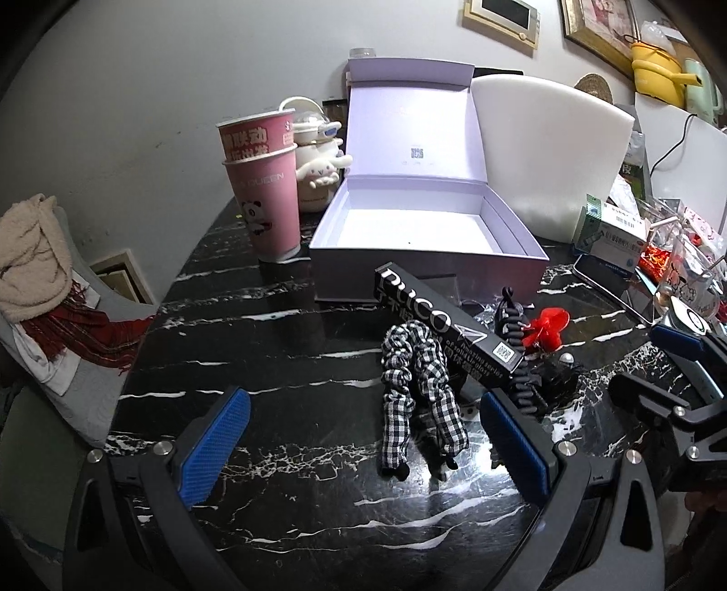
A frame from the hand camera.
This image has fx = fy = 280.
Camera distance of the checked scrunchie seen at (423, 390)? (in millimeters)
152

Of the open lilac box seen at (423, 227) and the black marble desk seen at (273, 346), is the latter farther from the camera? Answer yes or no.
No.

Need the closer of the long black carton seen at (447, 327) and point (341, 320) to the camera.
long black carton seen at (447, 327)

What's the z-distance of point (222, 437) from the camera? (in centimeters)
8.0

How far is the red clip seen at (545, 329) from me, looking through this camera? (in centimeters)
19.8

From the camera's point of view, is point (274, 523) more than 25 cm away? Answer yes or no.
No.

